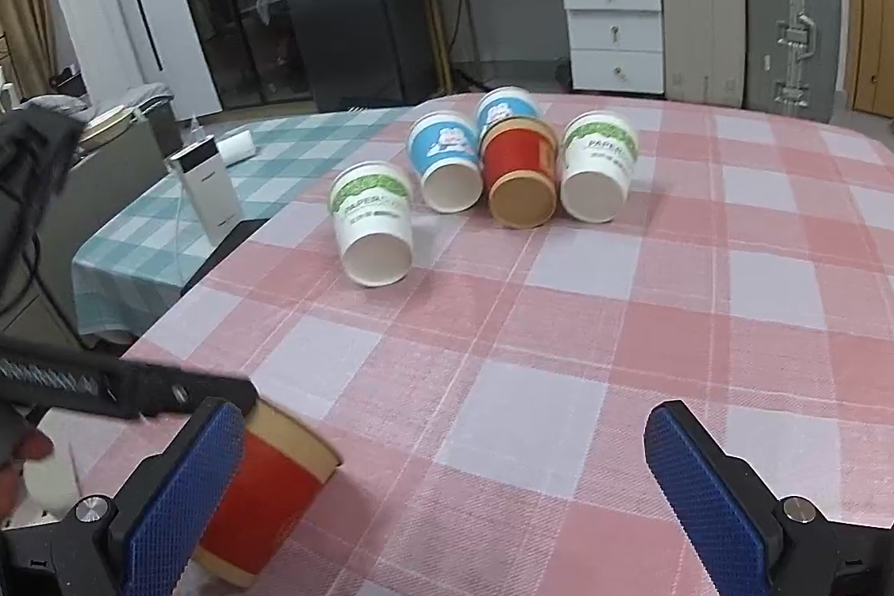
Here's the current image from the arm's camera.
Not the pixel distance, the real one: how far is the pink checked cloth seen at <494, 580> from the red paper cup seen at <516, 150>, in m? 0.320
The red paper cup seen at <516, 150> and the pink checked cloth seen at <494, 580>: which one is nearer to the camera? pink checked cloth
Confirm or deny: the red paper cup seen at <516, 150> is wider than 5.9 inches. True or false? False
